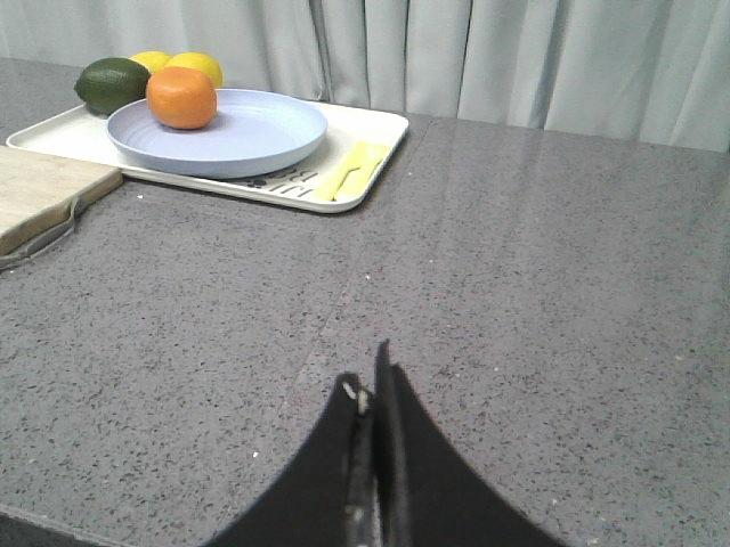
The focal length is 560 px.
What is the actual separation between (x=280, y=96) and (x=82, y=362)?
0.44m

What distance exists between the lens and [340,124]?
69.7 cm

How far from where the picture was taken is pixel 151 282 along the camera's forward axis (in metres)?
0.40

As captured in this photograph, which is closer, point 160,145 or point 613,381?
point 613,381

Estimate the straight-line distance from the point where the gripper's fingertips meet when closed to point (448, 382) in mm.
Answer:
227

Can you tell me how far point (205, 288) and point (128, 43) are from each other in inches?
23.33

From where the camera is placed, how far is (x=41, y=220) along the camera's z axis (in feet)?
1.47

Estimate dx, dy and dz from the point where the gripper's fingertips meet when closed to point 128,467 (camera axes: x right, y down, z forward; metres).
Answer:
(-0.116, 0.069, 0.159)

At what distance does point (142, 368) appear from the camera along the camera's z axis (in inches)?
13.08

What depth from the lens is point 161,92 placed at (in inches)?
23.73

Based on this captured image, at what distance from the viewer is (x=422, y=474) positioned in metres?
0.08

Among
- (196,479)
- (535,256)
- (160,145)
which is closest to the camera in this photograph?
(196,479)

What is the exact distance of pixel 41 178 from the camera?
0.50m

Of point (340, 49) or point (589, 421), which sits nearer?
point (589, 421)

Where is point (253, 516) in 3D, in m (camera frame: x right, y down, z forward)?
(-0.013, 0.031, 0.068)

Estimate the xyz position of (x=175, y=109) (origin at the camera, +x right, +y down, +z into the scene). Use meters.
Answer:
(-0.200, -0.162, 0.607)

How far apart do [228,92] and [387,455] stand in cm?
67.3

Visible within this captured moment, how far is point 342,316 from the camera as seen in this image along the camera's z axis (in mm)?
381

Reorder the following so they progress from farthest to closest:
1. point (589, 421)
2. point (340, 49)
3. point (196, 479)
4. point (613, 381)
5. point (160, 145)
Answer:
point (340, 49) > point (160, 145) > point (613, 381) > point (589, 421) > point (196, 479)

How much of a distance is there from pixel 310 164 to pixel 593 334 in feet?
1.09

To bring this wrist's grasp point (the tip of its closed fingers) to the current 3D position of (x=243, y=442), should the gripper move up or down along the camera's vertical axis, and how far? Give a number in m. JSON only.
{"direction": "down", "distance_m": 0.062}

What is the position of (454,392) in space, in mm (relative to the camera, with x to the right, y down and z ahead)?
(54, 77, 328)

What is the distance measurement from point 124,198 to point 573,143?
51.0cm

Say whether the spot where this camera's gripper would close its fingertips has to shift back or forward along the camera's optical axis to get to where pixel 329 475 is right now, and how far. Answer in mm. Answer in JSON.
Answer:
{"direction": "back", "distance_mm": 40}

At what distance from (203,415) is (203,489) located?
4.6 cm

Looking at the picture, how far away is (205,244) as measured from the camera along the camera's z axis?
0.45 meters
